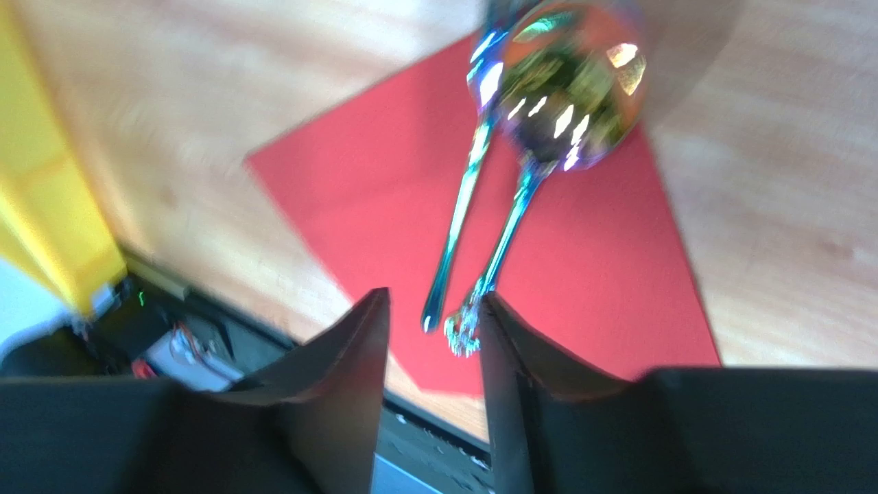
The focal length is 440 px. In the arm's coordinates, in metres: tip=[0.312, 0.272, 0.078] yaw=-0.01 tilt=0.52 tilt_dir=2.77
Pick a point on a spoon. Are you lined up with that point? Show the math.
Spoon: pixel (573, 87)
Spot straight below the gripper: (493, 211)
Offset right in the picture ≈ 0.028 m
Offset up in the picture ≈ 0.066 m
Picture right, in the arm's axes = (cos(yaw), sin(yaw)) = (cos(-0.01), sin(-0.01)) = (1.000, -0.010)
Picture up, in the arm's axes = (-sin(yaw), cos(yaw)) = (0.010, 1.000)
Move = offset right × picture right + offset up × picture up = 0.028 × (1.000, -0.010) + 0.066 × (0.010, 1.000) = (0.029, 0.066) m
New position = tip + move = (0.312, 0.272) + (0.029, 0.066) = (0.341, 0.338) m
Distance to move = √(0.029² + 0.066²) = 0.072 m
Lined up (within 0.02 m)? 0.072 ≥ 0.02, so no
